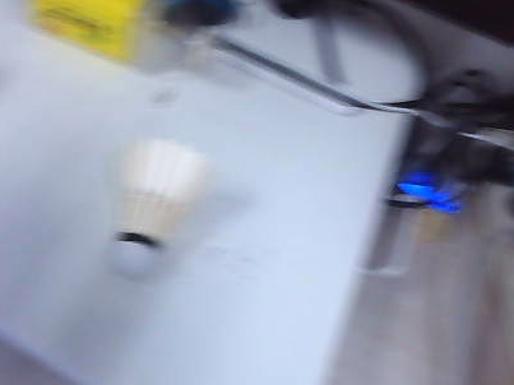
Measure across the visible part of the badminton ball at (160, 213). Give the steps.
Physical size ≈ 7.3 cm
Opposite edges: (157, 254), (167, 141)
Size in pixels = √((167 - 157)² + (254 - 141)²) = 113 px
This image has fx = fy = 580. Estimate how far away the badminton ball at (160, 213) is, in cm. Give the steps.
Depth = focal length × physical size / size in pixels = 580 × 7.3 / 113 = 37.5 cm
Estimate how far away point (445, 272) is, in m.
0.508
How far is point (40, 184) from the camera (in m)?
0.397
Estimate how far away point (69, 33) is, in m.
0.469
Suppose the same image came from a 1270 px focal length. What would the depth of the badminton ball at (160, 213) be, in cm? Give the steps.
Depth = focal length × physical size / size in pixels = 1270 × 7.3 / 113 = 82.0 cm
